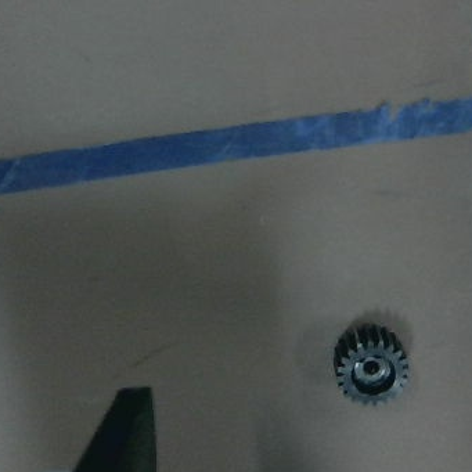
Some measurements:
**How far from the tips of my gripper is the small dark bearing gear?**
The small dark bearing gear is 3.0 centimeters away.

